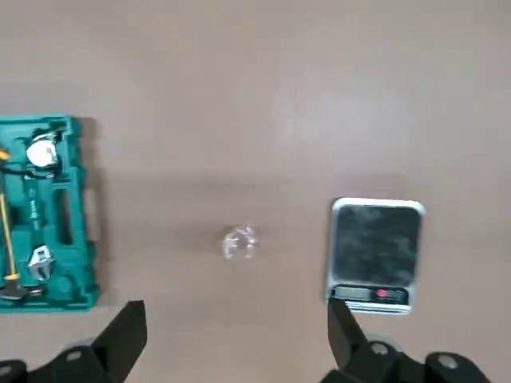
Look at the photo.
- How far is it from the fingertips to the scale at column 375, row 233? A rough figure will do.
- 41cm
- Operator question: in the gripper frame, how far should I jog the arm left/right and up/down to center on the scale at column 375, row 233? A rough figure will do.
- 20cm right and 5cm down
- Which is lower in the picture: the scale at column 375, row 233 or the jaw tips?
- the jaw tips
